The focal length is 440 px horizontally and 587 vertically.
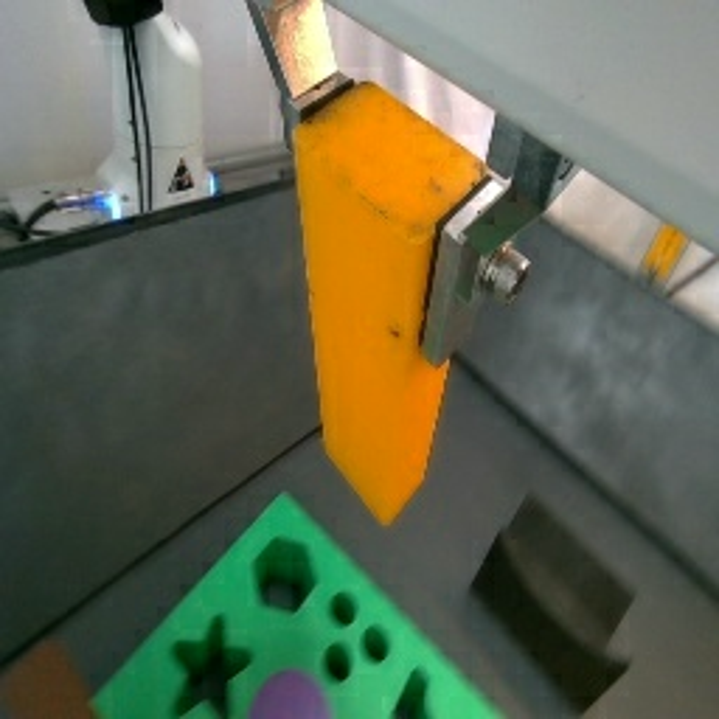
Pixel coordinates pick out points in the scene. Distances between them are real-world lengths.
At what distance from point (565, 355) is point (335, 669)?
44.1 cm

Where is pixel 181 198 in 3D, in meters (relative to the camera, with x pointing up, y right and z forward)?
(0.165, -0.227, 0.586)

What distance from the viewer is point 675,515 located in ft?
1.689

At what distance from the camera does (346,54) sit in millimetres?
951

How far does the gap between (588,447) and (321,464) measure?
1.132 feet

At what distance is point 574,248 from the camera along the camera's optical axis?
2.048 feet

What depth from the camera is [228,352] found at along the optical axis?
0.449m

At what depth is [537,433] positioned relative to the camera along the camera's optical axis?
59.3 cm

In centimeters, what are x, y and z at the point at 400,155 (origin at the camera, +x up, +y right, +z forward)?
(4.1, 1.3, 11.7)

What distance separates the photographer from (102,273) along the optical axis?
37.8 centimetres

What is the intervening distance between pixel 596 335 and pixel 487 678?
376mm

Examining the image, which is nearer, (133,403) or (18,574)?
(18,574)

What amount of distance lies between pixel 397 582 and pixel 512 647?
0.115 meters

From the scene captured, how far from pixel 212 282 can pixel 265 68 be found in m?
0.696

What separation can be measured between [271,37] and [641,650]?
0.524 meters

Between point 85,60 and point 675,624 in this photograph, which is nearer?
point 675,624

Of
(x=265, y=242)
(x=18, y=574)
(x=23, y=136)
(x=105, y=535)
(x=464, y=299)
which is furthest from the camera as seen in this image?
(x=23, y=136)

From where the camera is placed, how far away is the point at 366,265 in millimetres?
124

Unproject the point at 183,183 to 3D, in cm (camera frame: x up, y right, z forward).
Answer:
(17.9, -22.2, 58.3)

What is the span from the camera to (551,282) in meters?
0.625

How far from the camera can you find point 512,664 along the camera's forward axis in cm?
40.1

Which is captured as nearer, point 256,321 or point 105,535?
point 105,535

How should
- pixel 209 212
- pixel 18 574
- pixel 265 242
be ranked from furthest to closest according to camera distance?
pixel 265 242 → pixel 209 212 → pixel 18 574
